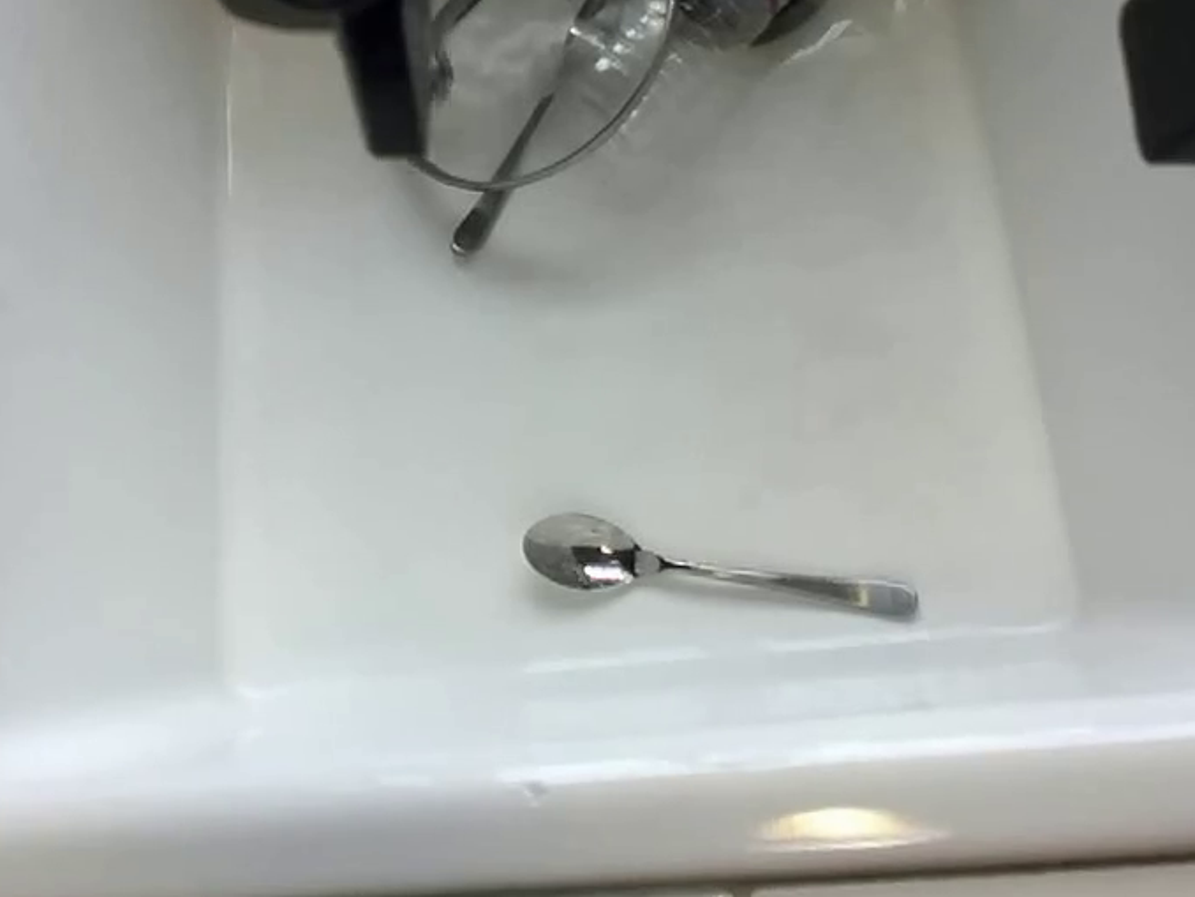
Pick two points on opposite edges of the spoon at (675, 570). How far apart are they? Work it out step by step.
Actual span ≈ 9.4 cm
Endpoints: (524, 541), (913, 618)
Span in pixels = √((913 - 524)² + (618 - 541)²) = 397 px
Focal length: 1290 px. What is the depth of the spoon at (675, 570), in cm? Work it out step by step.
Depth = focal length × actual span / span in pixels = 1290 × 9.4 / 397 = 30.5 cm
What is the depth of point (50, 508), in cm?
27.7
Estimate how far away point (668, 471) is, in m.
0.32
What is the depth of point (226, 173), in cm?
36.5
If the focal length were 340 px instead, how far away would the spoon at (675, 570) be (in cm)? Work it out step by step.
Depth = focal length × actual span / span in pixels = 340 × 9.4 / 397 = 8.1 cm
